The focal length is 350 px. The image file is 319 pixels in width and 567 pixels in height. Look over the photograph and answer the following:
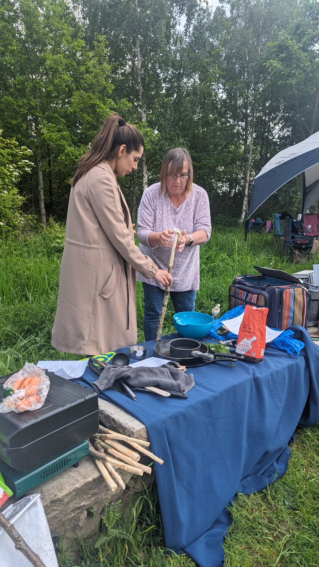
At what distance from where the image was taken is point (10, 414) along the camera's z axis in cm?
98

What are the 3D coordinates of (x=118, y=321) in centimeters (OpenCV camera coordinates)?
(-21, 20, 181)

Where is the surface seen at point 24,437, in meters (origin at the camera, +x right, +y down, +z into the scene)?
(-0.36, 0.41, 0.93)

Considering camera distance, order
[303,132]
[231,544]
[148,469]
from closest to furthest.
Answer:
1. [148,469]
2. [231,544]
3. [303,132]

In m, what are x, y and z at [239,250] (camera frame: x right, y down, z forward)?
(1.51, -0.63, 6.56)

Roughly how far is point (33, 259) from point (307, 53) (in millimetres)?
10262

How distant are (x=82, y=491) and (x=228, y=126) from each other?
1552 cm

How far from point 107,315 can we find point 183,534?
38.5 inches

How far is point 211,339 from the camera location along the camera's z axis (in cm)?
197

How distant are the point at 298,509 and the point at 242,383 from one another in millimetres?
718

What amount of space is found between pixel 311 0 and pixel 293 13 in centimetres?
287

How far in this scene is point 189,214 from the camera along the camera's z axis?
2.29 m

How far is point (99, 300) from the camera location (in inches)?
68.2

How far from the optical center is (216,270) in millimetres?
5465

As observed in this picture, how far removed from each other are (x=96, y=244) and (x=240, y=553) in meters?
1.46

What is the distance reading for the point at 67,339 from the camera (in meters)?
1.78

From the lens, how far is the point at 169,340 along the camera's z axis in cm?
188

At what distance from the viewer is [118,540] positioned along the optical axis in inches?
49.3

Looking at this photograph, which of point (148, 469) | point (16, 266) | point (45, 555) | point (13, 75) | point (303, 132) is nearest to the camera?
point (45, 555)

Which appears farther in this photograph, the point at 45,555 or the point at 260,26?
the point at 260,26

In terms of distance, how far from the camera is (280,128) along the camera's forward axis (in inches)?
567

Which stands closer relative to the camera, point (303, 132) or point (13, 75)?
point (13, 75)

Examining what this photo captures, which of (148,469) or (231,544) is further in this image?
(231,544)
